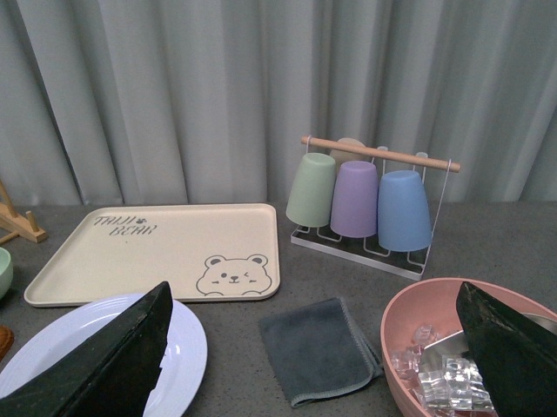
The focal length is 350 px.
1. quick depth q: does the plate seen at column 184, row 360 need to go farther from the cam or closer to the cam to get to the green cup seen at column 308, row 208?
Farther
2. Looking at the picture, would you say the pink bowl seen at column 424, row 303 is left or right of the green cup?
Right
3. Toward the pink bowl seen at column 424, row 303: must the grey cloth seen at column 322, row 356 shift left or right in the frame?
Right
4. The gripper's maximum opening is 6 inches. Is the green cup narrow enough to go between the fingers?
Yes
5. On the image's horizontal axis, does the grey cloth seen at column 322, row 356 fall left or right of the plate seen at column 184, row 360?
Right
6. Relative to where the plate seen at column 184, row 360 is in the frame, is the green cup up or down?
Up
7. Does the grey cloth seen at column 322, row 356 come in wider than 2 inches?
Yes
